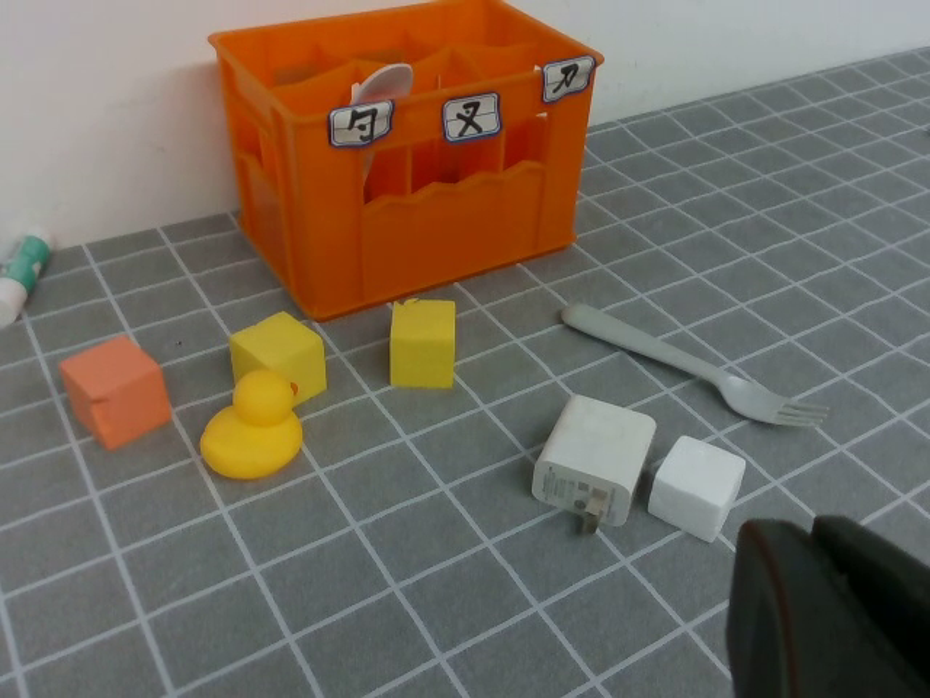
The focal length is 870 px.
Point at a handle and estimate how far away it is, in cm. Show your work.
Pixel: (589, 320)
Opposite edges: (564, 310), (722, 377)
Apparent size = sqrt((722 - 564)^2 + (377 - 310)^2) = 172 px
Actual size: about 10.4 cm
Distance = focal length * actual size / apparent size = 870 * 10.4 / 172 = 52.6 cm
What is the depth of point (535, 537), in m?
0.41
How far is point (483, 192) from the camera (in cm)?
54.1
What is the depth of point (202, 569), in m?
0.40
